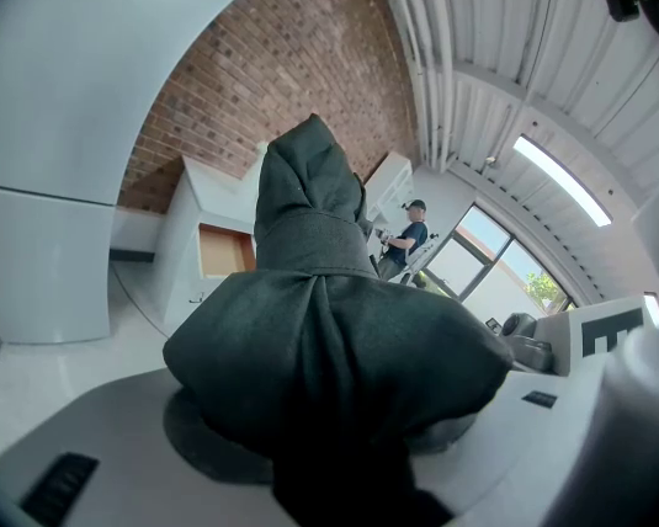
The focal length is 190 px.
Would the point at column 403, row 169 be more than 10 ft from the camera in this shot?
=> no
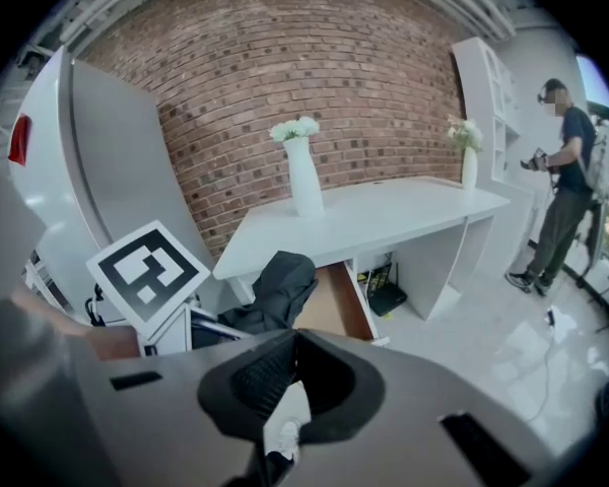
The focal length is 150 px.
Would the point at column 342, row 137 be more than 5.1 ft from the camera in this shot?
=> no
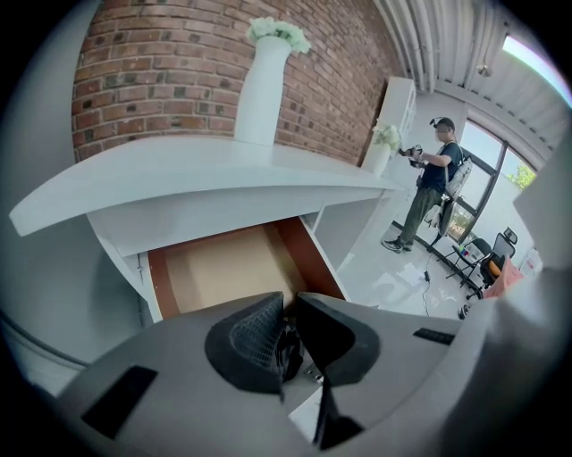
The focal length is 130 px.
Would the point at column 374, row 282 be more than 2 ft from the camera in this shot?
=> yes
